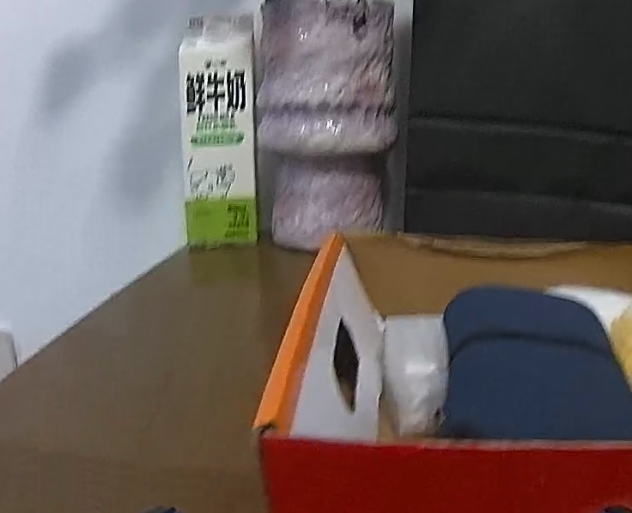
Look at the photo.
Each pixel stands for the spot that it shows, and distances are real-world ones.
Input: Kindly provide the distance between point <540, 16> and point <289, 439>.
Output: About 48.8 cm.
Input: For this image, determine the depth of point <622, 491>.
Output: About 15.4 cm.
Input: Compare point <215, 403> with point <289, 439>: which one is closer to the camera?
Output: Point <289, 439>.
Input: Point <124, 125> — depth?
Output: About 75.3 cm.
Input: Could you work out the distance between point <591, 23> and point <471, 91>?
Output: About 12.7 cm.
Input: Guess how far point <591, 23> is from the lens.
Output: About 50.8 cm.
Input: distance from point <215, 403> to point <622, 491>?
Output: About 22.9 cm.
